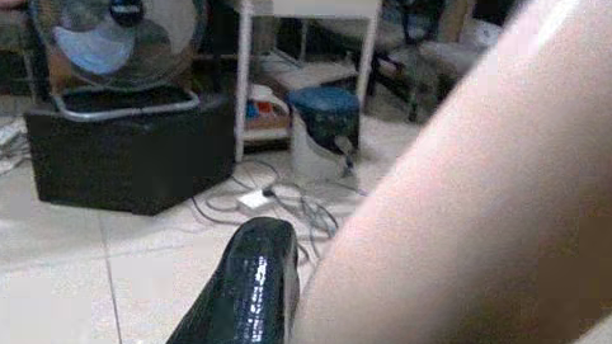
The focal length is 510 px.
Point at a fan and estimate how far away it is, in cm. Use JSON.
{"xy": [118, 5], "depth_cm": 117.9}
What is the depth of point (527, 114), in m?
0.054
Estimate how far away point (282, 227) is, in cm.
9.2
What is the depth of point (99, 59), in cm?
122.2
